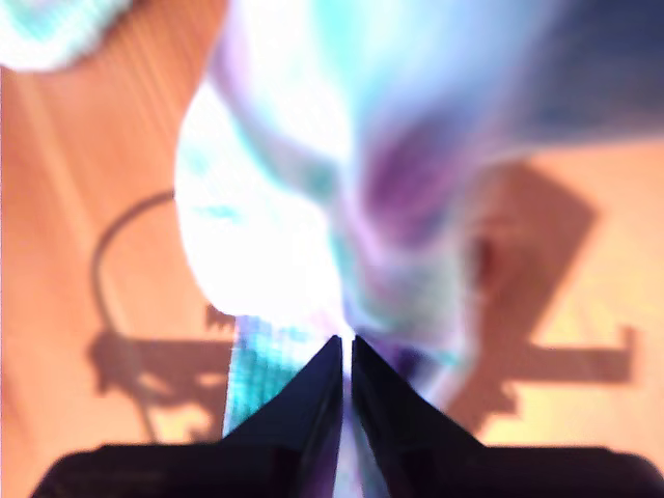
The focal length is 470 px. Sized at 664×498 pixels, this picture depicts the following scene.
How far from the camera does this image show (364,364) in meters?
0.11

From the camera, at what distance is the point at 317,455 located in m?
0.09

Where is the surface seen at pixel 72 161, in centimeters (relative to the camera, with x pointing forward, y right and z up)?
(17.4, -9.7, 3.2)

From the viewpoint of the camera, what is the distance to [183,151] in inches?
6.64

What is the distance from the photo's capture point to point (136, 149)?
172 mm

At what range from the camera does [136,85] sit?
173 millimetres

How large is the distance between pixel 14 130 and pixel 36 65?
3.1cm

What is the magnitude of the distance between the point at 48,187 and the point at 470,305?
0.516 feet

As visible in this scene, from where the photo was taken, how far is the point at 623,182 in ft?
0.53

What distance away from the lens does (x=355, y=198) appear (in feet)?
0.52

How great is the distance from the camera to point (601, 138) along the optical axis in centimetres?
16.2

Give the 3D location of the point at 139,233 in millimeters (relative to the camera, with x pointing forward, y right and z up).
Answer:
(171, -72, 5)

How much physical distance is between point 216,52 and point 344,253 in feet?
0.29

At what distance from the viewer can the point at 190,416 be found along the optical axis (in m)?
0.17

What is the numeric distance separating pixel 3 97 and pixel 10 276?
6.7cm

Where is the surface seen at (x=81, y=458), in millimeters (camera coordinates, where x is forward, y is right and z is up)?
(56, -30, -25)

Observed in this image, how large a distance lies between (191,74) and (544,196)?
0.434 feet

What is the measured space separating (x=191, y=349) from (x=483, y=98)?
0.14m
